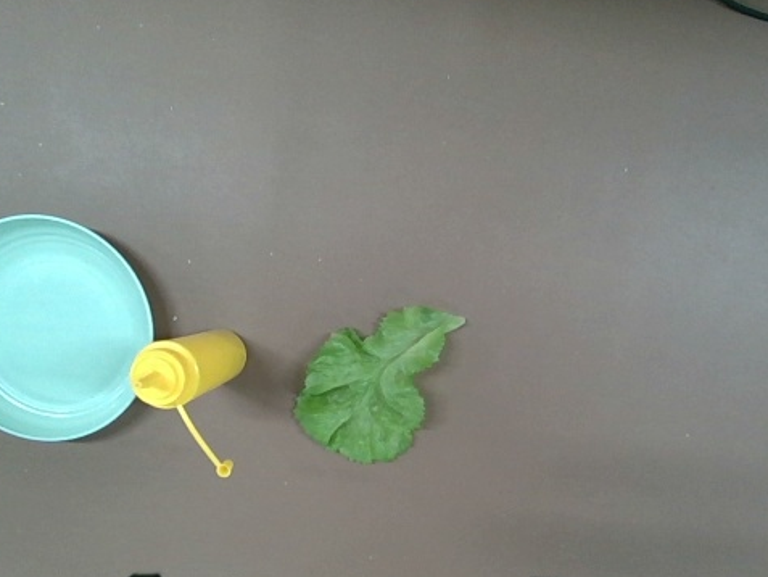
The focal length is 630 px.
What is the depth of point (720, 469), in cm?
57.0
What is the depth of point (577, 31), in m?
0.520
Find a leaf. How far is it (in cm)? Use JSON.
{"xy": [361, 402], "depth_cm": 55.8}
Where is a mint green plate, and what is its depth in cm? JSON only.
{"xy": [39, 307], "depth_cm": 55.7}
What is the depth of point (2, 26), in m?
0.531
